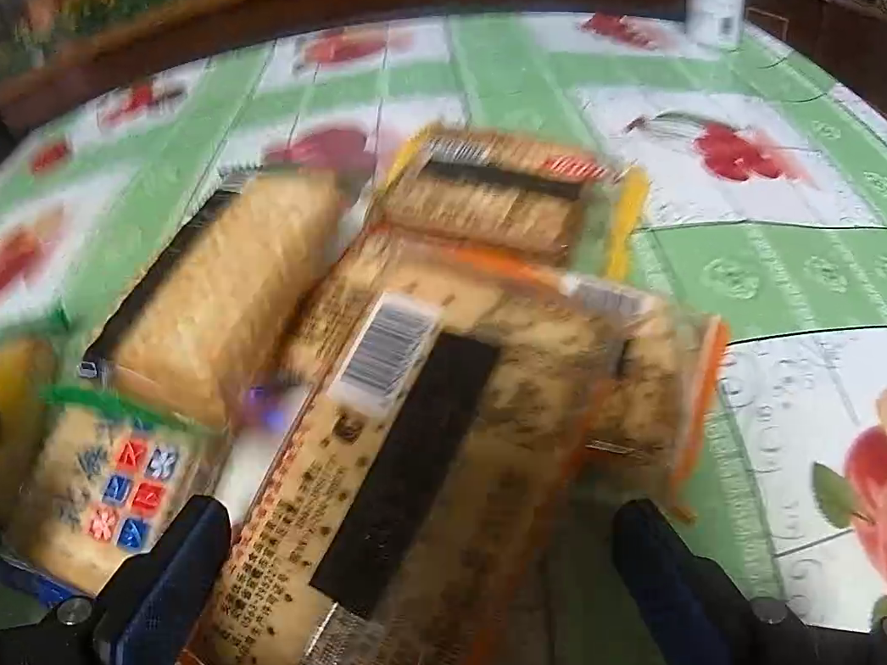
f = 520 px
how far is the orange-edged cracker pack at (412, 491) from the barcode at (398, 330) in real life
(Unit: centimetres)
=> The distance is about 3.4 centimetres.
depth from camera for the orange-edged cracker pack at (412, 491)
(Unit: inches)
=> 3.8 inches.
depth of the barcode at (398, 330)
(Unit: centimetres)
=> The depth is 11.1 centimetres.
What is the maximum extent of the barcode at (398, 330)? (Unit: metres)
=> 0.026 metres or so.
